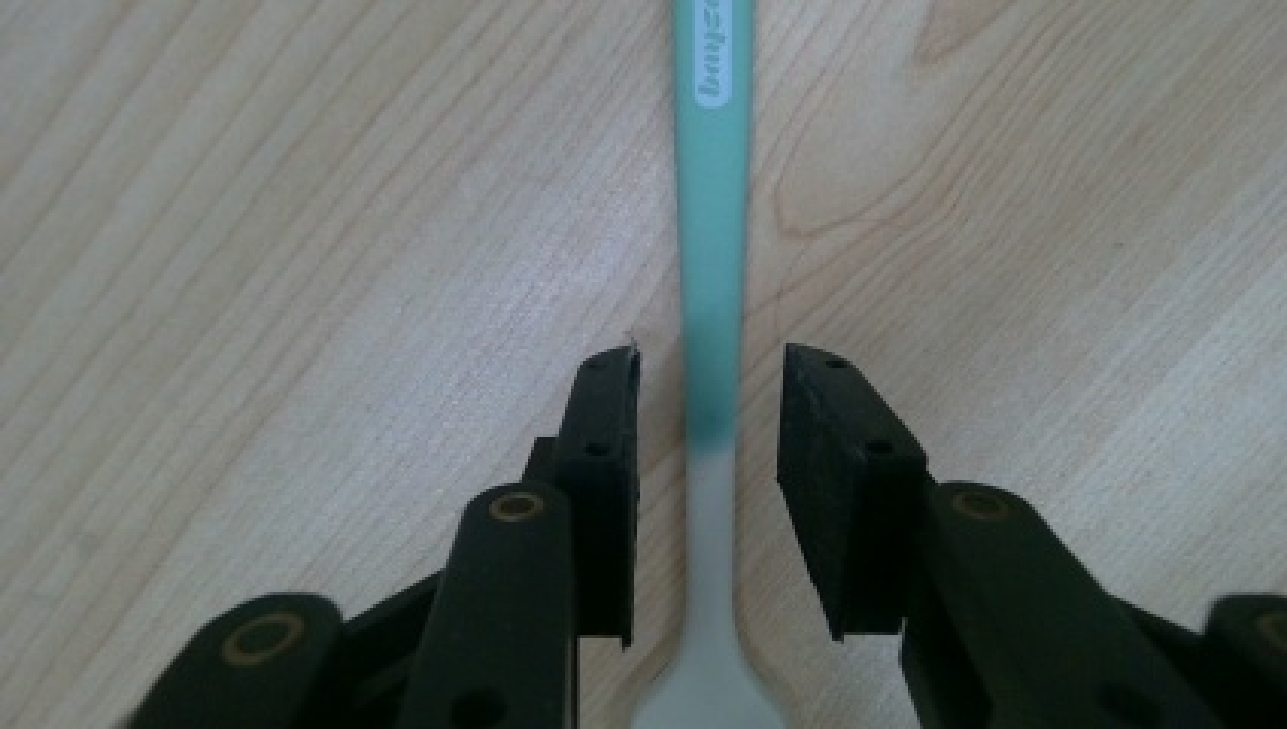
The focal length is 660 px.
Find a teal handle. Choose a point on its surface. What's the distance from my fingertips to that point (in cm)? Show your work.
Where the fingertips would meet: at (700, 408), depth ≈ 11.4 cm
Teal handle: at (711, 37), depth ≈ 12.4 cm
Forward = object depth − fingertip depth = 12.4 − 11.4 = 1.0 cm
Right of the fingertips ≈ 0.3 cm
Down from the fingertips ≈ -6.9 cm
Straight-line distance = √(forward² + right² + down²) = √(1.0² + 0.3² + (-6.9)²) = 7.0 cm
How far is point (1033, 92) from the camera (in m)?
0.127
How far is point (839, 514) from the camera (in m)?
0.078
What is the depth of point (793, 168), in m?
0.130
